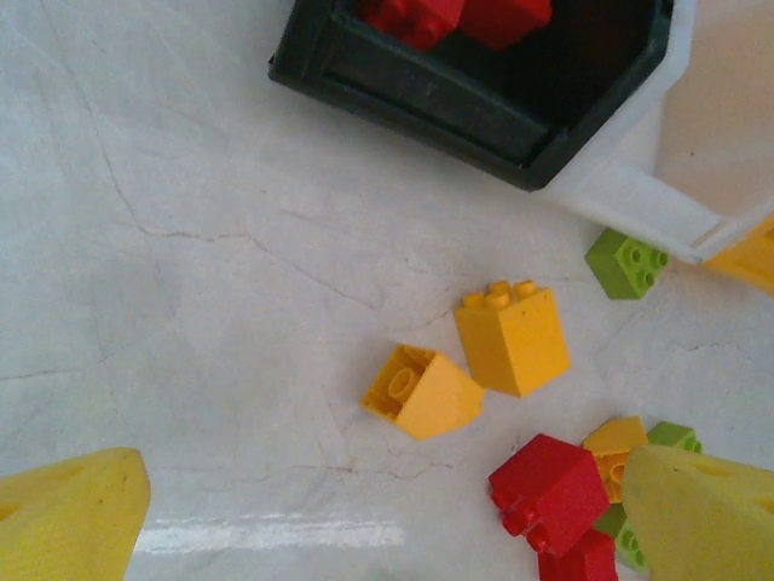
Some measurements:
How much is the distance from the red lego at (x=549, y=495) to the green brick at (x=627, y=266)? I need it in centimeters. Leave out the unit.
12.2
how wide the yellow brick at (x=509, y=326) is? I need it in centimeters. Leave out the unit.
4.3
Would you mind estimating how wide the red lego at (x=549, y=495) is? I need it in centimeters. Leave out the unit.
5.3
